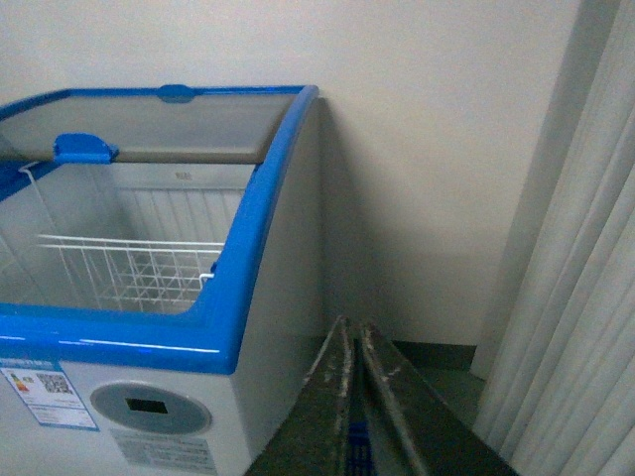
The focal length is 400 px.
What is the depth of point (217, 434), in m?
0.351
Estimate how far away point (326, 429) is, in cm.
6.2
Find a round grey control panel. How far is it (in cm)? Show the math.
Position in the image: (150, 407)
Endpoints: (91, 394), (208, 424)
Size in pixels = √((208 - 91)² + (424 - 394)²) = 121 px
Physical size ≈ 10.7 cm
Depth = focal length × physical size / size in pixels = 400 × 10.7 / 121 = 35.4 cm
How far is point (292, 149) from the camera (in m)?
0.531
